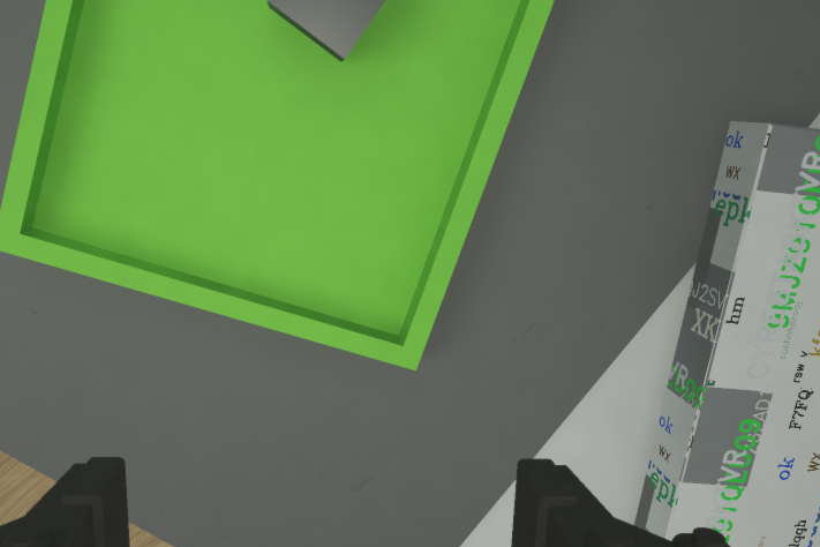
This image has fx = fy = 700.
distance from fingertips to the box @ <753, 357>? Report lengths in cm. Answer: 17.6 cm
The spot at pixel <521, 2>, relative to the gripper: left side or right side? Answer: Right
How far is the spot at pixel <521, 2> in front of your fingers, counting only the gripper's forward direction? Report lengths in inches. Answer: 4.2 in
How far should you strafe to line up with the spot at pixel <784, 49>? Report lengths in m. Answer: Right: 0.155 m
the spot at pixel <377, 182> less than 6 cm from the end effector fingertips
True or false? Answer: False
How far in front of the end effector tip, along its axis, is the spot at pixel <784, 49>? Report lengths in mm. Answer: 118 mm
